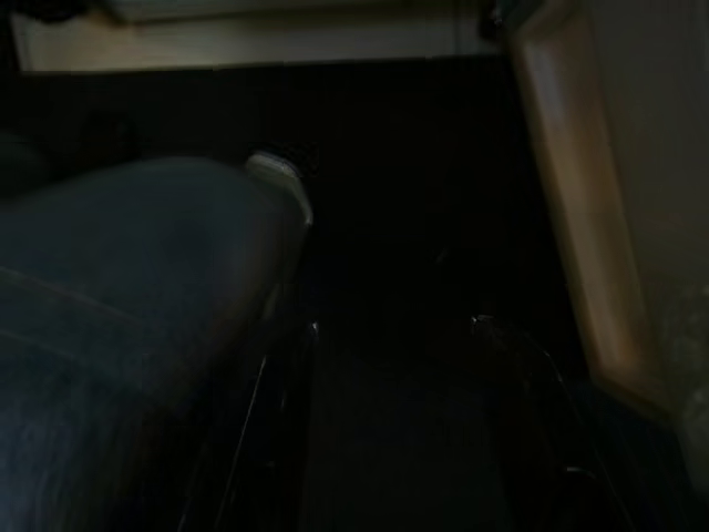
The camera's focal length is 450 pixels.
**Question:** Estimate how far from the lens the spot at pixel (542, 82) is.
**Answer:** 47.6cm

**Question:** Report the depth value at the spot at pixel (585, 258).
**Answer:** 51.9cm

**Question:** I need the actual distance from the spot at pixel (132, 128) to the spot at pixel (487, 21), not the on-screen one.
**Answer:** 50.1cm

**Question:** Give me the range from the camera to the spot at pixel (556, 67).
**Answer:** 45.2cm

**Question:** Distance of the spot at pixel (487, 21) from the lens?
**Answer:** 61.3cm

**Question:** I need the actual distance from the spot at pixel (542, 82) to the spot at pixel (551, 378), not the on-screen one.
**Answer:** 48.2cm

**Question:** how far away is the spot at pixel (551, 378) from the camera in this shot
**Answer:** 7.7cm

